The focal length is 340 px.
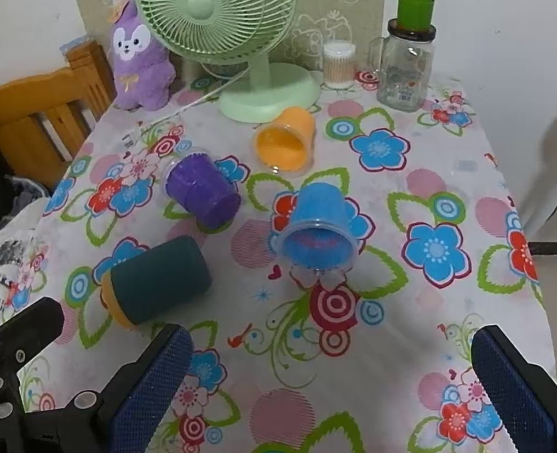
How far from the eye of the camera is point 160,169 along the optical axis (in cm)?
48.5

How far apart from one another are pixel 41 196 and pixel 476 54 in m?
1.225

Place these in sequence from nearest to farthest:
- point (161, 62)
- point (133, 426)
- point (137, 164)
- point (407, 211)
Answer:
point (133, 426) < point (407, 211) < point (137, 164) < point (161, 62)

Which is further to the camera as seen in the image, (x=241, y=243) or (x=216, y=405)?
(x=241, y=243)

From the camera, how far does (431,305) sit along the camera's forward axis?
312 mm

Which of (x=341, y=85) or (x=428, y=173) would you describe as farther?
(x=341, y=85)

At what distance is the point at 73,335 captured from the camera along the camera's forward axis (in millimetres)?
344

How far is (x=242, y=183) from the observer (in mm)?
443

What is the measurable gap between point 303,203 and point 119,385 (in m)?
0.276

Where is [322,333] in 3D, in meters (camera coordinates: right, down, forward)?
(0.041, 0.103, 0.314)

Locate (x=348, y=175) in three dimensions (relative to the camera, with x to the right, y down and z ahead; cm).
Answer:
(9.0, -6.7, 42.9)

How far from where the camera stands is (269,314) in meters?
0.333

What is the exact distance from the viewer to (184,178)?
14.78 inches

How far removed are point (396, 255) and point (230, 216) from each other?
0.653 feet

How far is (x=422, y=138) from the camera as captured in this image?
45.6cm

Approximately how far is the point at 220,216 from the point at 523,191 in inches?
33.65

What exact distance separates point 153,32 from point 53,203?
319 millimetres

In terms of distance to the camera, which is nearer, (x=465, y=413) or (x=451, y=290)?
(x=465, y=413)

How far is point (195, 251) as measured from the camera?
0.332 m

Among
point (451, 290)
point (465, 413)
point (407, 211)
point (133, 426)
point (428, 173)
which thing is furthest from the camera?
point (428, 173)

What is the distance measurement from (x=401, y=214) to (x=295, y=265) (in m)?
0.142

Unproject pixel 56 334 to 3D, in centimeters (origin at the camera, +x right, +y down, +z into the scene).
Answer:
(-10.6, 4.9, 12.7)

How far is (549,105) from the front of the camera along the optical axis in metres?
0.548
